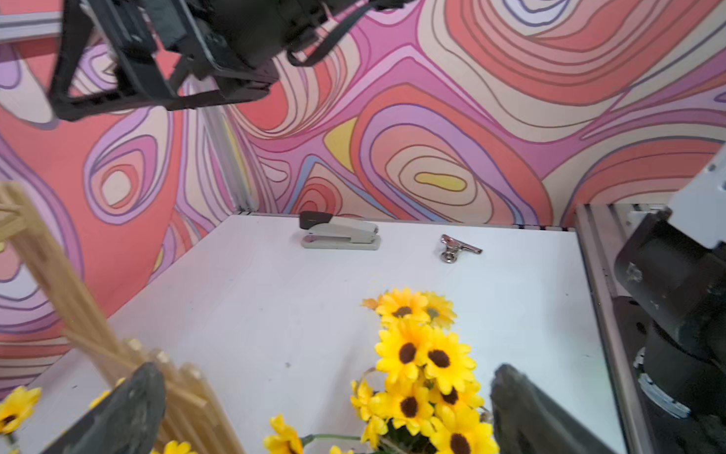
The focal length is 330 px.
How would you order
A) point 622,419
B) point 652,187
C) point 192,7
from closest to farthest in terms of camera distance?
1. point 192,7
2. point 622,419
3. point 652,187

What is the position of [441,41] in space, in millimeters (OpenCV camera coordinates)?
(122, -277, 522)

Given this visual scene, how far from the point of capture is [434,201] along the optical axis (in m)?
0.677

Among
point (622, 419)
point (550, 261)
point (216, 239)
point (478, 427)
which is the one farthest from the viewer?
point (216, 239)

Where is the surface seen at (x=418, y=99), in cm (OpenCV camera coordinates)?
(9.5, -21.1, 58.1)

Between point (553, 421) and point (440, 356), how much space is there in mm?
125

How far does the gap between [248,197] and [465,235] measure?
571 mm

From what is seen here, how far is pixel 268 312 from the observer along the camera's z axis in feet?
1.630

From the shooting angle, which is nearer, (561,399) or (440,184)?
(561,399)

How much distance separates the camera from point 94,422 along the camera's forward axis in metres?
0.069

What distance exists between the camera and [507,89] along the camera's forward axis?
528 mm

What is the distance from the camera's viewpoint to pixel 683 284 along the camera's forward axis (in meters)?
0.262

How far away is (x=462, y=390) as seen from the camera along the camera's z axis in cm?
19.5

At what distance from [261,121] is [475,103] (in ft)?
1.477

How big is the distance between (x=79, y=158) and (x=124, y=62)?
0.562m

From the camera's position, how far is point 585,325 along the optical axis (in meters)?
0.408

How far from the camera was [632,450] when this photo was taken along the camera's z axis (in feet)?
1.002

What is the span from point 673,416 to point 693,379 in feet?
0.132

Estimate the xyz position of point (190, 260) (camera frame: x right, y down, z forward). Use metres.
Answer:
(-0.361, 0.064, 0.658)

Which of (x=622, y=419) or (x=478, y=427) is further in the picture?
(x=622, y=419)

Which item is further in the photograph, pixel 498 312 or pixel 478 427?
pixel 498 312

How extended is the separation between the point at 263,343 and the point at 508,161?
0.475 metres

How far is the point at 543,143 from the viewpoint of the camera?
554 mm
